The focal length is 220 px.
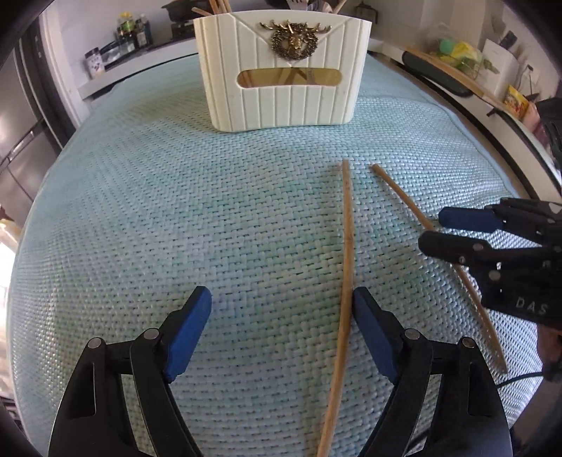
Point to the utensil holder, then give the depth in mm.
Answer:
[281,70], 151 mm

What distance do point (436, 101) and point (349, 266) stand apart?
45.8 centimetres

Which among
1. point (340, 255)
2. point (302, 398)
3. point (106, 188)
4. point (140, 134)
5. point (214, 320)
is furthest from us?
point (140, 134)

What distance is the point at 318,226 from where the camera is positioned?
145mm

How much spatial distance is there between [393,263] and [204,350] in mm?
130

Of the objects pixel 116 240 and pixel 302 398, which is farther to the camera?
pixel 116 240

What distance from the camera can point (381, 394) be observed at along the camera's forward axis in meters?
0.088

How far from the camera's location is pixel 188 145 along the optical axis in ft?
0.644

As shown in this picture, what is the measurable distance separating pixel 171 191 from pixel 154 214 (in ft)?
0.082

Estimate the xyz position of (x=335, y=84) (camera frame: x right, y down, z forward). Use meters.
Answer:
(0.053, -0.141, 0.166)

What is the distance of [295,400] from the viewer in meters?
0.090

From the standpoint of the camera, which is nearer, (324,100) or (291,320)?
(291,320)

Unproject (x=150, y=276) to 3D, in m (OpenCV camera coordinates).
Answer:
(-0.087, 0.029, 0.125)

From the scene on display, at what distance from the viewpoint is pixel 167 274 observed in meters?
0.127

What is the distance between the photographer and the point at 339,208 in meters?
0.153

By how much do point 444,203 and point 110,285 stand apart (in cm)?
29.0

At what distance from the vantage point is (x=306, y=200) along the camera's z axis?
15.6 centimetres

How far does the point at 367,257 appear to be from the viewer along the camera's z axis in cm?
13.3
